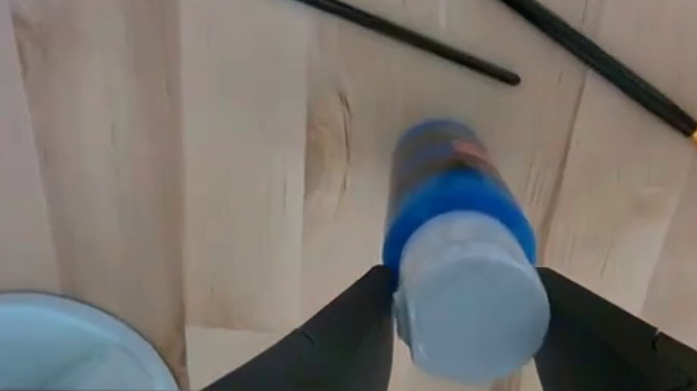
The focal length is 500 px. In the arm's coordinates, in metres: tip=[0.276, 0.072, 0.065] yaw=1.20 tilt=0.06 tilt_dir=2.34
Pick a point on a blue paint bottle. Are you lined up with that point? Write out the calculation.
Blue paint bottle: at (457, 255)
Going straight down, the gripper lands at: (470, 311)
Error right in the picture ≈ -0.006 m
Error up in the picture ≈ 0.023 m
Picture right, in the arm's axes = (cos(yaw), sin(yaw)) = (cos(1.20), sin(1.20)) = (0.362, 0.932)
Picture up, in the arm's axes = (-sin(yaw), cos(yaw)) = (-0.932, 0.362)
Move = error right × picture right + error up × picture up = -0.006 × (0.362, 0.932) + 0.023 × (-0.932, 0.362) = (-0.024, 0.003) m
Target = tip + move = (0.276, 0.072) + (-0.024, 0.003) = (0.252, 0.075) m
Distance to move = √((-0.024)² + 0.003²) = 0.024 m
Lined up (within 0.02 m)? 0.024 ≥ 0.02, so no
